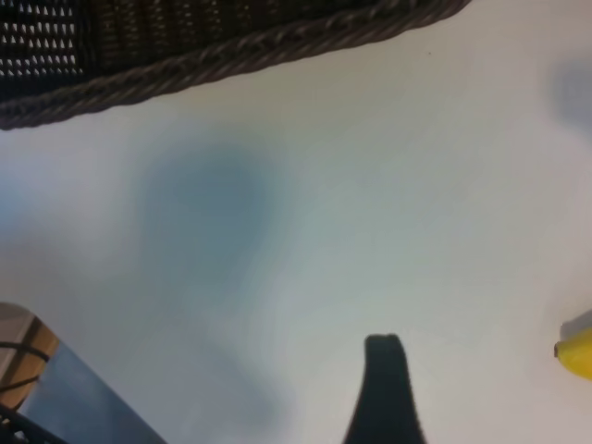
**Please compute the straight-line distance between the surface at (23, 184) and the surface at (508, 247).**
335 mm

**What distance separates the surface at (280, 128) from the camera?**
297 mm

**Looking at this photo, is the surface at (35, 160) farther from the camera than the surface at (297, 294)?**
yes

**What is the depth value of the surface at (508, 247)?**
258 mm

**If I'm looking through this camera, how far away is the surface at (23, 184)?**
357 mm

